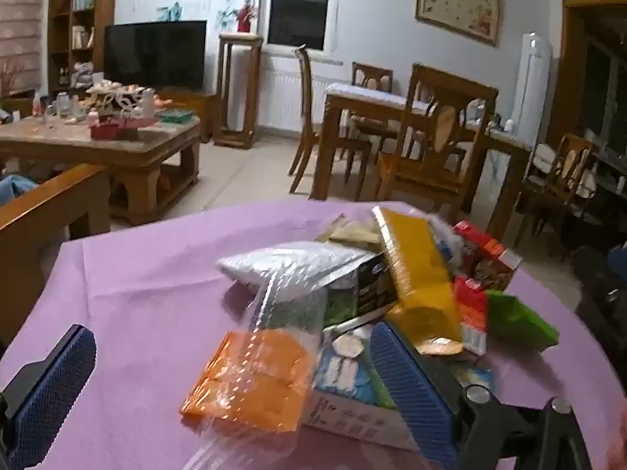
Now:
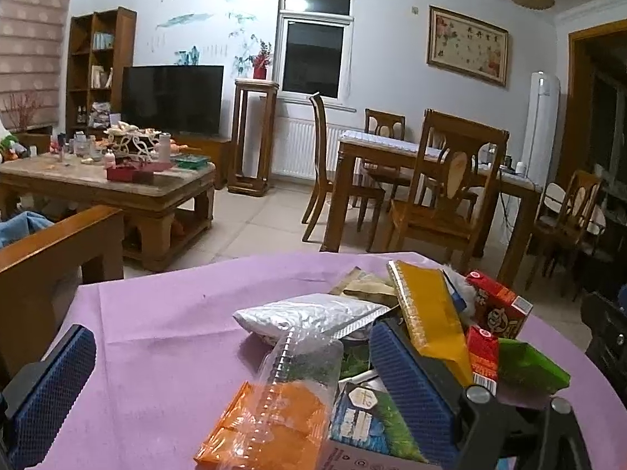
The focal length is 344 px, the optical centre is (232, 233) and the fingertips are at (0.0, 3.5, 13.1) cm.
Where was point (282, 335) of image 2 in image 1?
[263, 282]
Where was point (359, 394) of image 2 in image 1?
[344, 341]
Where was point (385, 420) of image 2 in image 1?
[371, 370]
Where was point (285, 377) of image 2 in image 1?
[266, 324]
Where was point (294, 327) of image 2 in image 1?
[276, 273]
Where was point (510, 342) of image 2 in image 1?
[498, 294]
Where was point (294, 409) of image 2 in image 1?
[277, 356]
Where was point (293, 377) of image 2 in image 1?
[275, 324]
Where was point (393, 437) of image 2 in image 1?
[379, 387]
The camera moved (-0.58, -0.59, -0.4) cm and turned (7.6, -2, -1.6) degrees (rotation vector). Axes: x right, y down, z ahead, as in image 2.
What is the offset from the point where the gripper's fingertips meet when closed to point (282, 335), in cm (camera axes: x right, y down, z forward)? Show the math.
In image 1: (263, 282)
Lens distortion: small
Without the rotation = (263, 282) rotated by (-7.6, 2, 1.6) degrees = (274, 331)
Shift in x = 274 - 282 = -8 px, too small to triangulate
Depth by eye: about 22.0 cm
Right of the camera: about 3.3 cm
Down from the camera: about 6.9 cm
Offset = (right, down, depth) - fingertips = (3.3, 6.9, 22.0) - (0.0, 3.5, 13.1) = (3.3, 3.4, 8.9) cm
Between the fingers? no
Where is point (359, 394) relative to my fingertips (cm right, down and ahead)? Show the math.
In image 1: (344, 341)
Lens distortion: too large to triangulate
Depth by eye: about 16.8 cm
Right of the camera: about 7.1 cm
Down from the camera: about 9.0 cm
Offset = (right, down, depth) - fingertips = (7.1, 9.0, 16.8) - (0.0, 3.5, 13.1) = (7.1, 5.5, 3.7) cm
Between the fingers? no
